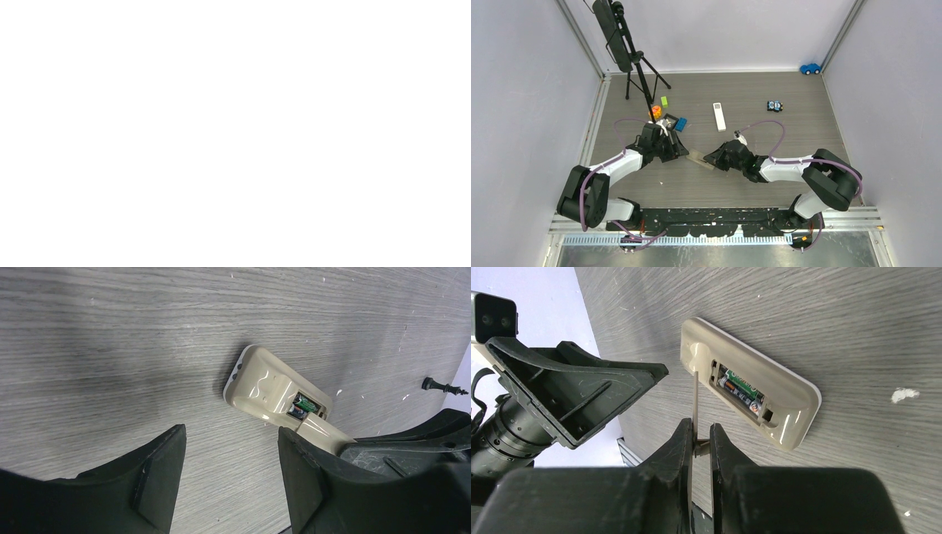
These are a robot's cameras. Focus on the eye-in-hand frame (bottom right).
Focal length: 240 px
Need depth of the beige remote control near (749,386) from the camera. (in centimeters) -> Looks like 15.8 centimeters.
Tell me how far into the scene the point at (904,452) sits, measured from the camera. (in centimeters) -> Close to 11.4 centimeters.
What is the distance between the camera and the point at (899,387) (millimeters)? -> Its depth is about 108 millimeters.
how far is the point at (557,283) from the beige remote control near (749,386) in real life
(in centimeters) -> Around 62.3 centimeters, point to point.
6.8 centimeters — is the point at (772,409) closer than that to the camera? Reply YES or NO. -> NO.
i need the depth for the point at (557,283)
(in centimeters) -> The point at (557,283) sits about 56.6 centimeters away.
